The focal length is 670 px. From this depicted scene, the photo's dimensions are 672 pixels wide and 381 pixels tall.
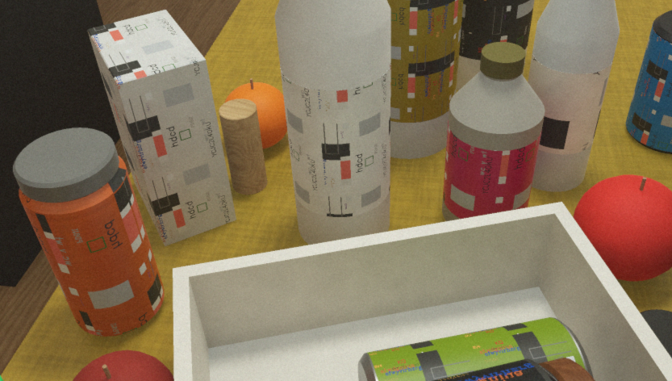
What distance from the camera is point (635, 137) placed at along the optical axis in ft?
2.03

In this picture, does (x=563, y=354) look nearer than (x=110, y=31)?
Yes

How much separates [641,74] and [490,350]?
1.142 ft

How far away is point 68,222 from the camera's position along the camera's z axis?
40.2 centimetres

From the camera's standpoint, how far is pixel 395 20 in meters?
0.54

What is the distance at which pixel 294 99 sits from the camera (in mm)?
452

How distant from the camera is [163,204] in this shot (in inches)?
20.53

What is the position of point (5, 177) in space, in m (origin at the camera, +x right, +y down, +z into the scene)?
(-0.801, -0.030, 1.633)

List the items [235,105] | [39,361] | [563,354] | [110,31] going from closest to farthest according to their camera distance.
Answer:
[563,354], [39,361], [110,31], [235,105]

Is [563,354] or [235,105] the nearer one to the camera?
[563,354]

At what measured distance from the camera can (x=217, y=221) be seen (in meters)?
0.56

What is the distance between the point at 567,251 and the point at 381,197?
0.14 meters

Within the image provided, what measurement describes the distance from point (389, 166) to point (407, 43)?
10.9 centimetres

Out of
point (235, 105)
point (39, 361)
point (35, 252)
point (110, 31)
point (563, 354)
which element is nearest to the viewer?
point (563, 354)

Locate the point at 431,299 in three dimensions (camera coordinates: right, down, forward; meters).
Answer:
(0.067, 0.077, 0.476)

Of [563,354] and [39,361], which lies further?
[39,361]

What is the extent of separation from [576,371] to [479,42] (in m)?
0.42

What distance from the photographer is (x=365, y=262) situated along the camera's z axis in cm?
44.0

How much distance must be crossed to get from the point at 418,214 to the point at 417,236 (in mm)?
129

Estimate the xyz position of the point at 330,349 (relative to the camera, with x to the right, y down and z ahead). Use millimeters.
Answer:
(-4, 108, 457)

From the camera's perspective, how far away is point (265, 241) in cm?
54.5

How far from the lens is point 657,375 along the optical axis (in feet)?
1.16

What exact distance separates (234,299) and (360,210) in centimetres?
12.0
